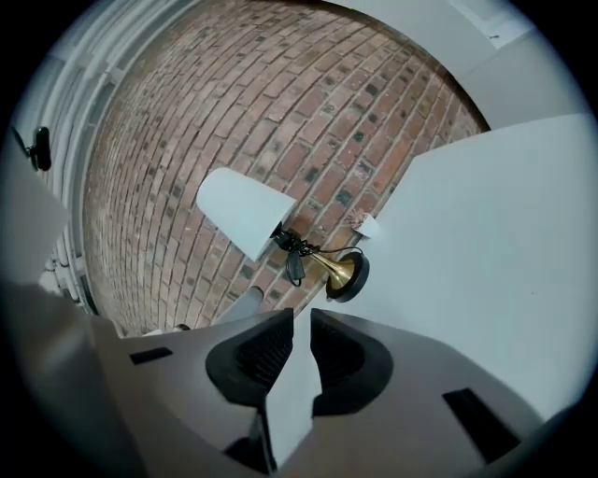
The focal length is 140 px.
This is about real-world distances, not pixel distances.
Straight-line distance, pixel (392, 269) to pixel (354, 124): forty centimetres.
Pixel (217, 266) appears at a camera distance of forty-three centimetres.
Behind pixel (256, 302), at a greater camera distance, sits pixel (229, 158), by nineteen centimetres.
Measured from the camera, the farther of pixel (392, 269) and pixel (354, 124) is pixel (354, 124).
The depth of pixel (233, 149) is thirty-five centimetres.
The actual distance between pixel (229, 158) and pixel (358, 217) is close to forty centimetres.
